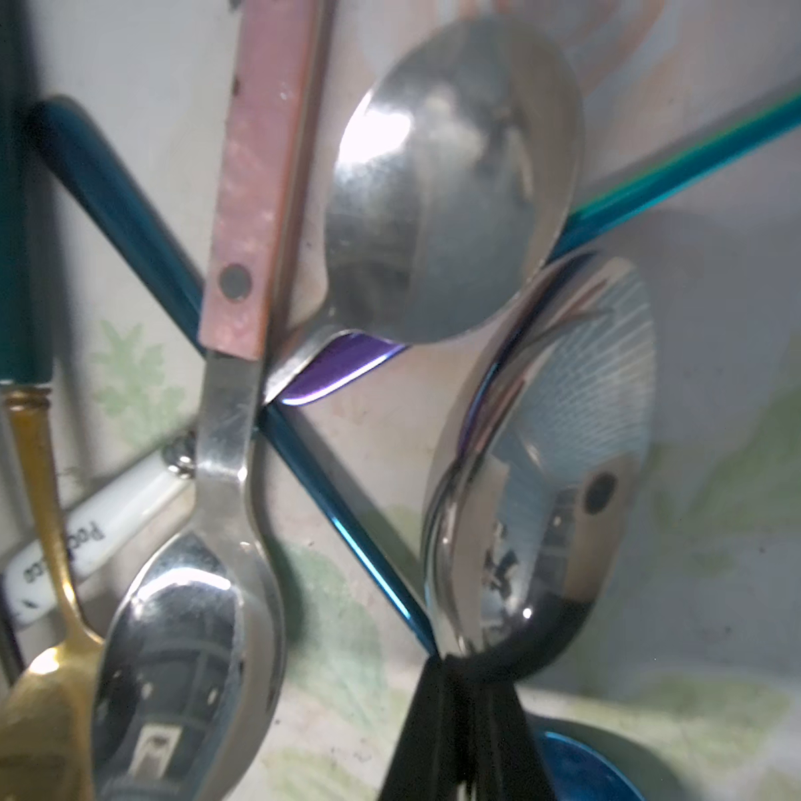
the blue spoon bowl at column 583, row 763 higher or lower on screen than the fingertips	lower
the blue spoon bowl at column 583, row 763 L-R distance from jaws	2.8 centimeters right
